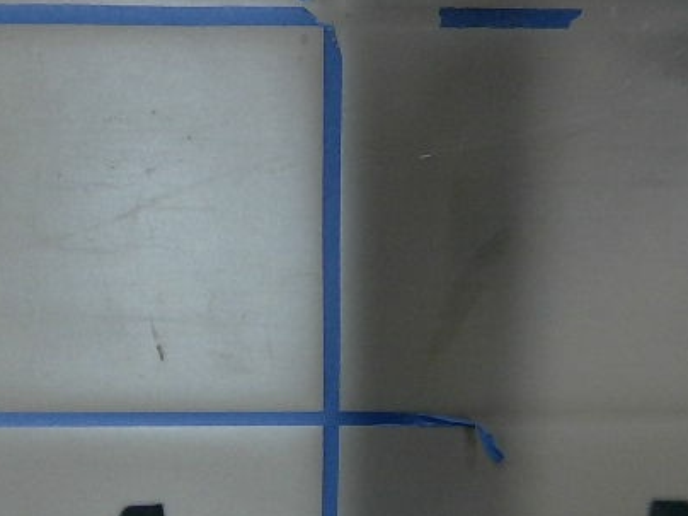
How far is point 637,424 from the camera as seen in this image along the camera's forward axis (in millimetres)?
495

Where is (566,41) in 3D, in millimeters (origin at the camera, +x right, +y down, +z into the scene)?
(118, -115, 414)

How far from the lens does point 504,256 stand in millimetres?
456

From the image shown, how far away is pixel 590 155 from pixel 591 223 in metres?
0.040

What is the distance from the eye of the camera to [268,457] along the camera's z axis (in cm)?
50.2

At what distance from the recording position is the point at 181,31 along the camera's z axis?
412 mm

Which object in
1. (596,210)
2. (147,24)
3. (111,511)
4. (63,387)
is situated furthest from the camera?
(111,511)

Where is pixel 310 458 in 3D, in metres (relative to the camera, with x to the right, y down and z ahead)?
(-0.021, 0.126, 0.503)

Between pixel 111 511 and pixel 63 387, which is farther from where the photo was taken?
pixel 111 511

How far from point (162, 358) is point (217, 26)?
0.653 ft

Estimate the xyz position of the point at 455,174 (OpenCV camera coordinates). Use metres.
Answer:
(0.062, -0.047, 0.439)

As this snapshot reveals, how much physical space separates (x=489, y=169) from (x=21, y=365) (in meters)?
0.301

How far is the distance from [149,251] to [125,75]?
10.0 cm

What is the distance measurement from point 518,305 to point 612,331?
0.060m

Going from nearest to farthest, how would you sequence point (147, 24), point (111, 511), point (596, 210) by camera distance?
point (147, 24)
point (596, 210)
point (111, 511)

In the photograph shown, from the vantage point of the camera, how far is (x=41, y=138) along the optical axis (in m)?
0.431

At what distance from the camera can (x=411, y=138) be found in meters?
0.432

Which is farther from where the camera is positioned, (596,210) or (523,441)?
(523,441)

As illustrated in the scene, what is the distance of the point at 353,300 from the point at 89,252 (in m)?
0.155

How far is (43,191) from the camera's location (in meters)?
0.442

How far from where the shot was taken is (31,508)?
51.5 cm

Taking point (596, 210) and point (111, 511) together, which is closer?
point (596, 210)

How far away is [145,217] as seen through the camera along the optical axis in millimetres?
447
